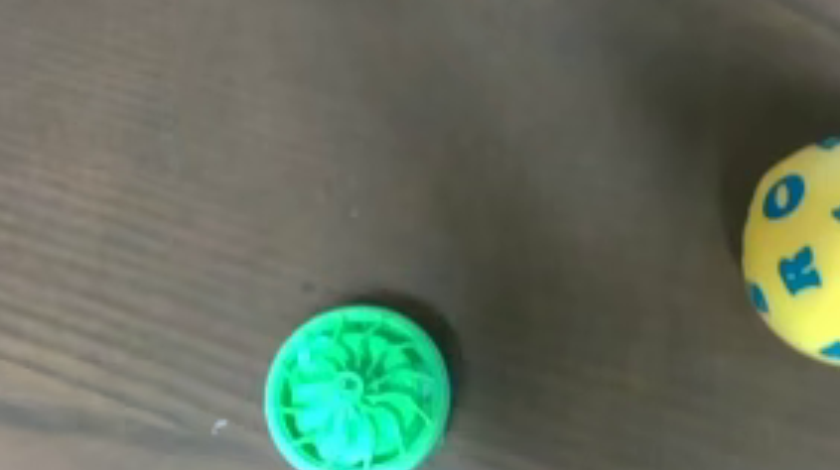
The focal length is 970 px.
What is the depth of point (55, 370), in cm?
29.5
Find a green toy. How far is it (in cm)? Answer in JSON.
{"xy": [358, 388], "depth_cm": 27.0}
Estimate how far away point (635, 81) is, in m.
0.320
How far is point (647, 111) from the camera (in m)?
0.318
